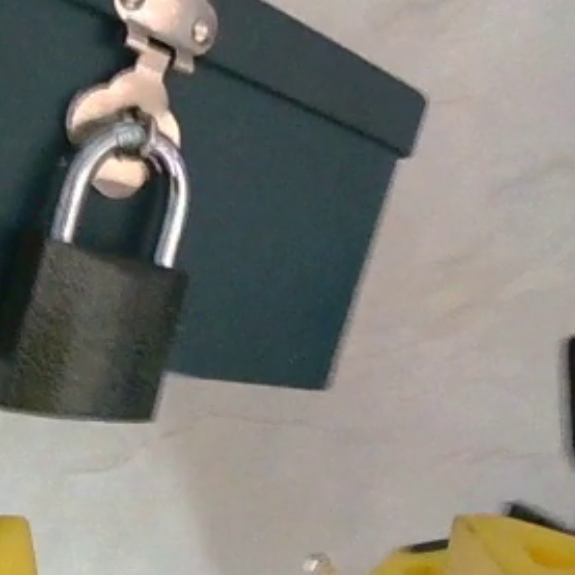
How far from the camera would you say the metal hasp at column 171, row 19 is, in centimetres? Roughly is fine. 14 centimetres
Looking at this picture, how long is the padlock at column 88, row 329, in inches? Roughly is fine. 2 inches
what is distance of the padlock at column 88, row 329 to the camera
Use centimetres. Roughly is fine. 13 centimetres
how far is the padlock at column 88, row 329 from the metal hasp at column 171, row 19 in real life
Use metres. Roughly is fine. 0.05 metres
